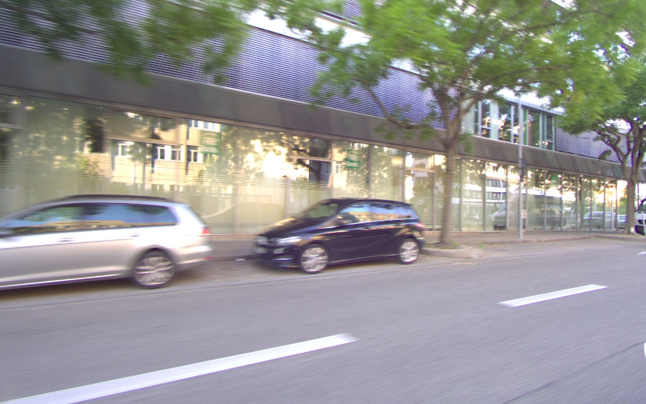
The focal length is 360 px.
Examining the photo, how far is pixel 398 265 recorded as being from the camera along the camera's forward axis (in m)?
8.42

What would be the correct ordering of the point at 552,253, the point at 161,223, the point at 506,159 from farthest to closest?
the point at 506,159
the point at 552,253
the point at 161,223

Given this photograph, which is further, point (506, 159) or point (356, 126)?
point (506, 159)

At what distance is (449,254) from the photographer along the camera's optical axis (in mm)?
9811

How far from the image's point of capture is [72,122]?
31.3ft

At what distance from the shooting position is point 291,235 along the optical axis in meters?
7.30

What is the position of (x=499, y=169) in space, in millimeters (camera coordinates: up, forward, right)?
(1825, 21065, 10306)

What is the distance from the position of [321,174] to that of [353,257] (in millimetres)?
9316

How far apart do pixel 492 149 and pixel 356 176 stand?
7.32 m

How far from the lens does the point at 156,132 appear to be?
12067 mm

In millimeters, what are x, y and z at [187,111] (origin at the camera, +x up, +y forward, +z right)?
(2632, 10782, -4135)

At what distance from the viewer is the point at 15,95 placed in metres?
8.70

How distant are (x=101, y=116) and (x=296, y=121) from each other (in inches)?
231

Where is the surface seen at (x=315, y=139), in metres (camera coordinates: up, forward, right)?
(2.39, 14.14, -0.33)

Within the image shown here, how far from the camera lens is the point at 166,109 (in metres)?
10.5

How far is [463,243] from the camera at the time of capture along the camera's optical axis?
11407 mm

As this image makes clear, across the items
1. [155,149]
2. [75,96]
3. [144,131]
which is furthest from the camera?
[155,149]

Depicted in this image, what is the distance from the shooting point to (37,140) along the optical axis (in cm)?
911

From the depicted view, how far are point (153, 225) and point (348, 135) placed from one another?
9278mm

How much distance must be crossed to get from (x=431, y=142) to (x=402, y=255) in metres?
7.52

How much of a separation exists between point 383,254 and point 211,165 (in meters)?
6.27

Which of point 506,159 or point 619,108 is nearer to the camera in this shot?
point 619,108

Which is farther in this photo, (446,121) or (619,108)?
(619,108)
